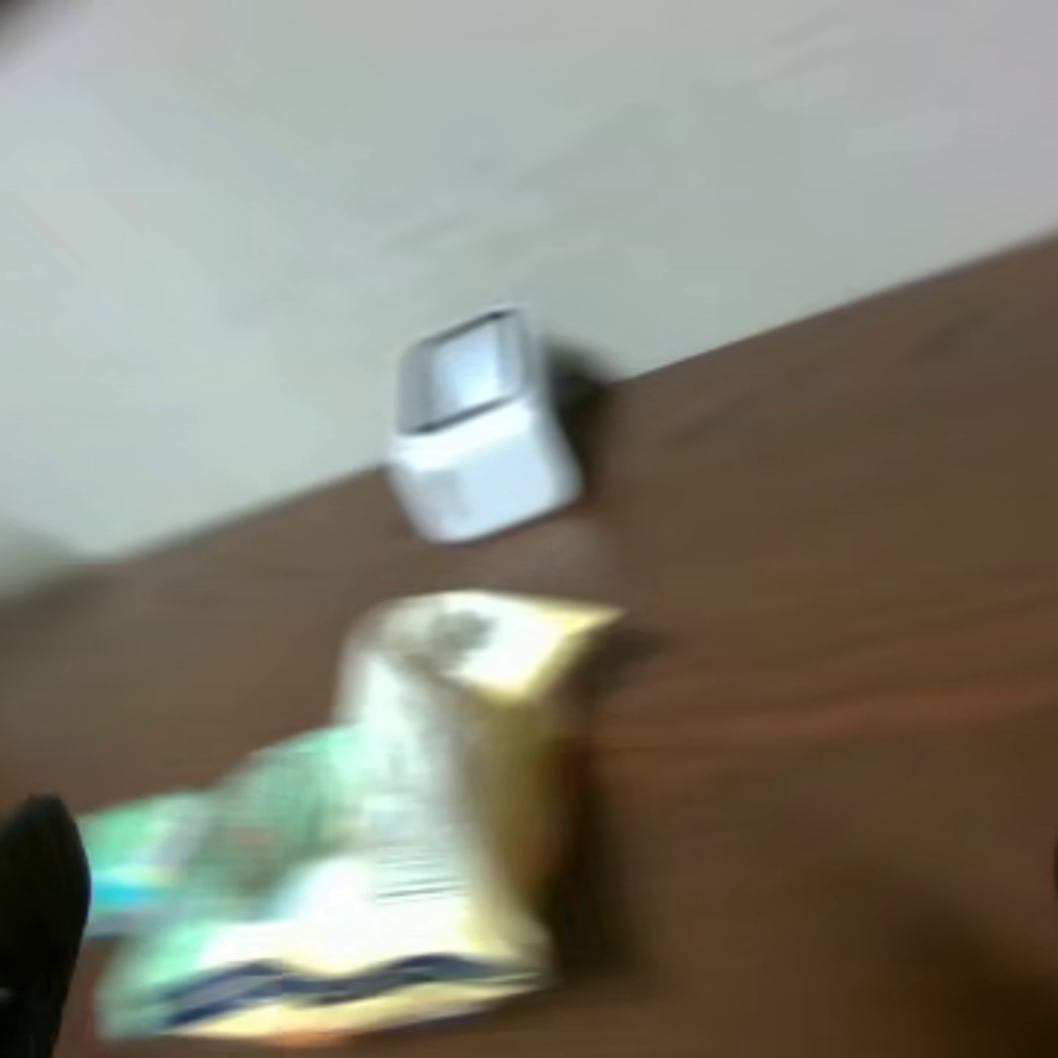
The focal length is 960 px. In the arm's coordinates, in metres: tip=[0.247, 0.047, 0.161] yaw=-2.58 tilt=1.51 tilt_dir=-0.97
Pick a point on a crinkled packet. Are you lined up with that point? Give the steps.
Crinkled packet: pixel (345, 927)
Going straight down, the gripper lands: below the image
Error right in the image: about -0.118 m
Error up in the image: about 0.107 m
Image right, in the arm's axes = (cos(yaw), sin(yaw)) = (cos(-2.58), sin(-2.58)) = (-0.846, -0.533)
Image up, in the arm's axes = (-sin(yaw), cos(yaw)) = (0.533, -0.846)
Move = error right * image right + error up * image up = -0.118 * (-0.846, -0.533) + 0.107 * (0.533, -0.846) = (0.157, -0.028) m
Goal = tip + move = (0.247, 0.047) + (0.157, -0.028) = (0.404, 0.019) m
Length of the move = sqrt(0.157^2 + (-0.028)^2) = 0.159 m
Lined up (within 0.02 m)? 0.159 >= 0.02, so no
